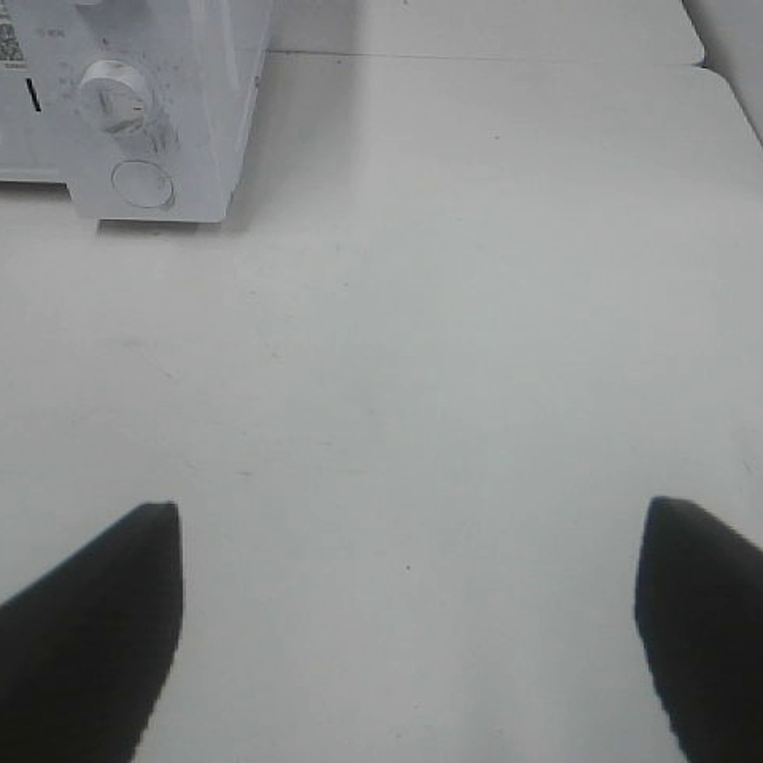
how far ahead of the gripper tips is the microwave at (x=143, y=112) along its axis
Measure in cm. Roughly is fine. 35 cm.
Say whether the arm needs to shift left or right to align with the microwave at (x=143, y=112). Left.
